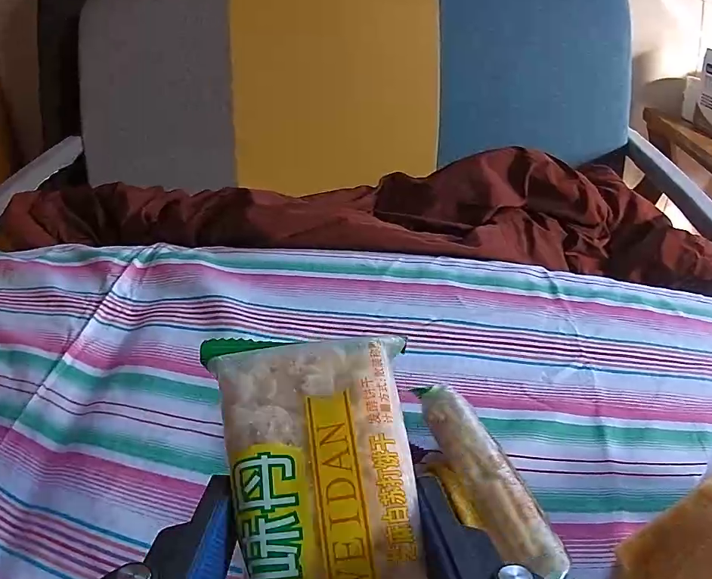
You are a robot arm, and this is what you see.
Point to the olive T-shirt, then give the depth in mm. I can't spot any olive T-shirt.
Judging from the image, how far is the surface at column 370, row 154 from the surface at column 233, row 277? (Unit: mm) About 559 millimeters
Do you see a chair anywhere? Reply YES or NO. YES
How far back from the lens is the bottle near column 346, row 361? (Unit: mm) I can't tell, because I don't see any bottle.
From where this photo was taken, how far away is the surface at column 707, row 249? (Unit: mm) About 457 millimeters
